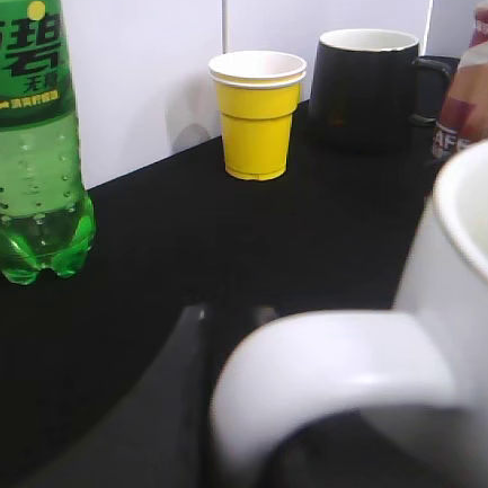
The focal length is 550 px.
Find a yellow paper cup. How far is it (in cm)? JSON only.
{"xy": [257, 81], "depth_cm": 37.9}
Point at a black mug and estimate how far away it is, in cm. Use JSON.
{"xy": [363, 104], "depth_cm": 44.6}
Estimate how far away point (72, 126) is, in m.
0.290
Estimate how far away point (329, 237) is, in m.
0.346
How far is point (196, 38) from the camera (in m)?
0.449
